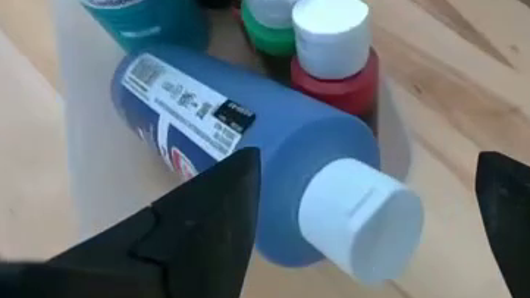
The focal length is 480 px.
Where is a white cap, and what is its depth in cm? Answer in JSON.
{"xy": [360, 209], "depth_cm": 12.0}
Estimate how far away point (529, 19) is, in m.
0.276
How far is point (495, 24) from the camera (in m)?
0.276
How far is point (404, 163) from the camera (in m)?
0.246
